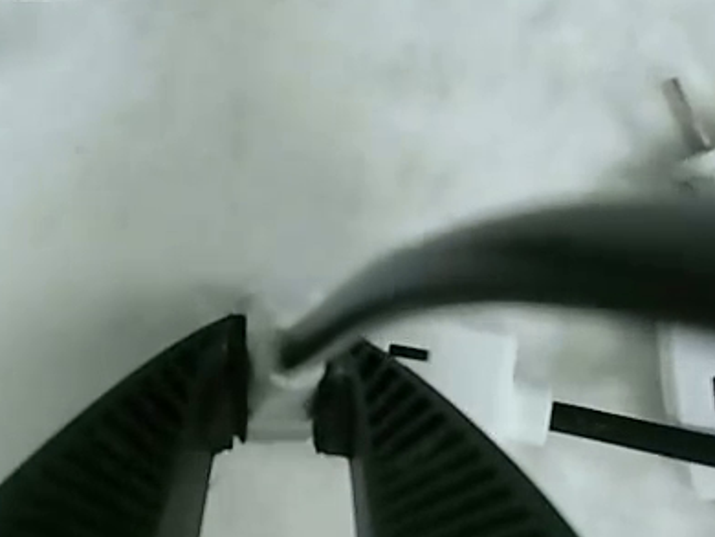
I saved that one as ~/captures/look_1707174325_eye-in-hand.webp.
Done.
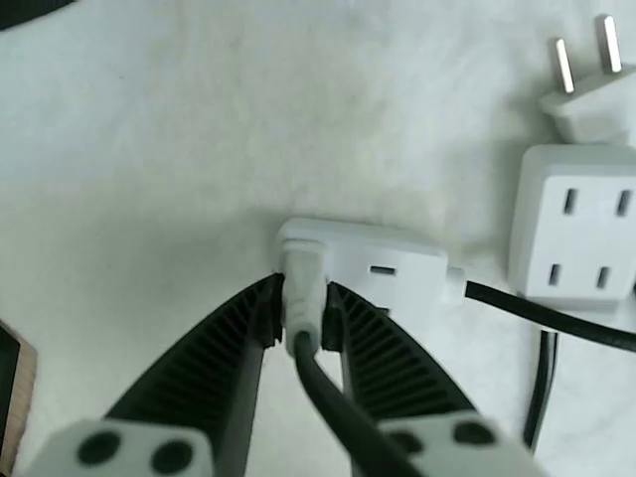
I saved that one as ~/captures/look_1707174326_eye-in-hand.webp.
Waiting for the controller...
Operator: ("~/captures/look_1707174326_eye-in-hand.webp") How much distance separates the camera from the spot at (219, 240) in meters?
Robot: 0.142
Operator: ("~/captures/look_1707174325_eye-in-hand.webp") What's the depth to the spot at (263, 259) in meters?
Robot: 0.164
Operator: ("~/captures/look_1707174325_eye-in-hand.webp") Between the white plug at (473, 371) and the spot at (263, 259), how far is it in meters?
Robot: 0.047
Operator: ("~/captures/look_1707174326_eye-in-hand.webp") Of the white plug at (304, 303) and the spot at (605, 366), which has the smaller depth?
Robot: white plug at (304, 303)
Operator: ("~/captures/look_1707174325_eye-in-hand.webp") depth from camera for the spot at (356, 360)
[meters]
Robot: 0.126
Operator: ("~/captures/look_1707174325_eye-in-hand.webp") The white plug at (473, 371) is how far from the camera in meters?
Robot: 0.152
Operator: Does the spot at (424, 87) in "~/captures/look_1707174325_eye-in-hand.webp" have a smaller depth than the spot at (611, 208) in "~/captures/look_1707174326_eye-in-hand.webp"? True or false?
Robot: False
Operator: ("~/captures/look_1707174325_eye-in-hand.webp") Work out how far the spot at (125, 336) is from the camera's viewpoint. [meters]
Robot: 0.161
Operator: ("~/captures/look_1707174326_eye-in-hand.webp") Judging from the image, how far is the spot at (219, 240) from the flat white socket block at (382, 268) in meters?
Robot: 0.052
